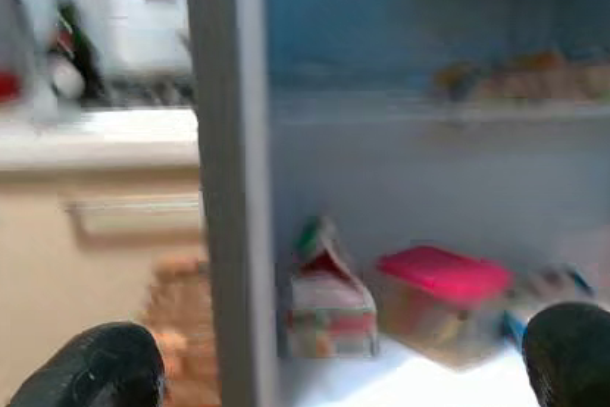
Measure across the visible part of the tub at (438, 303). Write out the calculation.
Actual size ≈ 9.0 cm
Opposite edges: (429, 357), (448, 251)
Size in pixels = √((448 − 429)² + (357 − 251)²) = 108 px
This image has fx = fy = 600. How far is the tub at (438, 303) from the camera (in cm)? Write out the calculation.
Depth = focal length × actual size ÷ size in pixels = 600 × 9.0 ÷ 108 = 50.0 cm
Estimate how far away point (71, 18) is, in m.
1.039
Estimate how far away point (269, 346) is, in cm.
37.3
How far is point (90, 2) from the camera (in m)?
1.037
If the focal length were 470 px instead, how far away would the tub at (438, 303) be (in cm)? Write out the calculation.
Depth = focal length × actual size ÷ size in pixels = 470 × 9.0 ÷ 108 = 39.2 cm
